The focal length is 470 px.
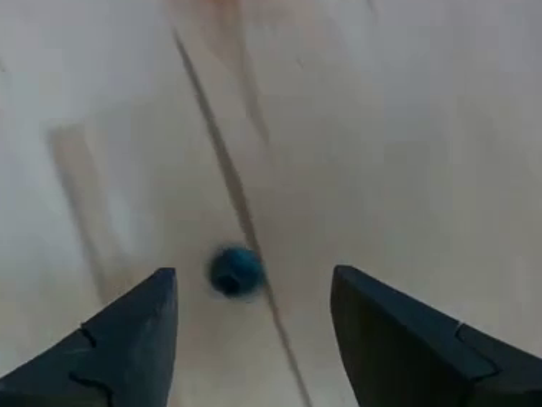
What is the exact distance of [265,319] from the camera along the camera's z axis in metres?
0.128

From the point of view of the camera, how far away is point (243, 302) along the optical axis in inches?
5.03

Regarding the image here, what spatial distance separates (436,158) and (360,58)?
1.39 inches

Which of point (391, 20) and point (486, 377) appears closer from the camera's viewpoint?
point (486, 377)

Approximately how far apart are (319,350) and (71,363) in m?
0.082

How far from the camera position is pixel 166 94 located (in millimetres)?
128

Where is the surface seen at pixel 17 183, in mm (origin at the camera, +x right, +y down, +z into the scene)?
(-69, -6, 121)

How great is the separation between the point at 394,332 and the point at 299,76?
0.077 metres

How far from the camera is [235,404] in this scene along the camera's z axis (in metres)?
0.126

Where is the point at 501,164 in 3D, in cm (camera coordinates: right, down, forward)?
(6.4, -1.1, 13.9)

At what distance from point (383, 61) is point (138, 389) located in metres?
0.108

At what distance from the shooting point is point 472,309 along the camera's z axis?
0.136 meters

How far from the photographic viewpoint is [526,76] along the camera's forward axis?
14.1cm

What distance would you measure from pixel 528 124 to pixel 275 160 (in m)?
0.073

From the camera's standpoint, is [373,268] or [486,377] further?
[373,268]

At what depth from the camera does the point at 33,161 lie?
0.401 ft

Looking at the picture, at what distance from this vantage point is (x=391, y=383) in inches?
3.36

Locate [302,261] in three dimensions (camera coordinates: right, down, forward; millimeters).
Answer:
(8, 16, 130)

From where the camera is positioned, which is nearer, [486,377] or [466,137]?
[486,377]

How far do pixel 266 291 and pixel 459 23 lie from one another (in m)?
0.093

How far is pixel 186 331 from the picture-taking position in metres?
0.125
